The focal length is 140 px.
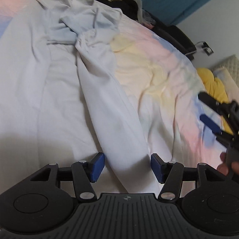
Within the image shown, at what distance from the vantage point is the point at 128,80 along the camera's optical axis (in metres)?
0.287

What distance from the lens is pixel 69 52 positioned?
0.703 feet

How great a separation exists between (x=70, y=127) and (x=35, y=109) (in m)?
0.049

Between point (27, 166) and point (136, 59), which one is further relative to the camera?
point (136, 59)

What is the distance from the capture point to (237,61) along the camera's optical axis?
87.3 cm

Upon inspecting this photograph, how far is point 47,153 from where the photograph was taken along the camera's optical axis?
0.129 metres

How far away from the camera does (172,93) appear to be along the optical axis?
0.438 meters

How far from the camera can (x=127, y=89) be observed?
0.881 ft

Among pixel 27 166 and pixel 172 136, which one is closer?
pixel 27 166

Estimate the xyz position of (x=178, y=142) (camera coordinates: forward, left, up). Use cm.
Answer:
(30.1, -13.8, -5.5)

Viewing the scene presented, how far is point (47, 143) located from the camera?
0.135 metres

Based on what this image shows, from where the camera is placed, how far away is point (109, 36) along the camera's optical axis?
28.9cm

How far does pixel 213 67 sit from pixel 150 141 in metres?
1.473

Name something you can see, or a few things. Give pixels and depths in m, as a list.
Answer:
- white garment (59,88): 0.174 m
- pastel bedspread (165,77): 0.438 m

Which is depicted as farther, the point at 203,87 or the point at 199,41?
the point at 199,41

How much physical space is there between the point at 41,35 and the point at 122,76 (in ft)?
0.597

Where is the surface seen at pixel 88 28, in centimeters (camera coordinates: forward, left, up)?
(26.3, 7.5, 21.1)

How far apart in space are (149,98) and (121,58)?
122mm
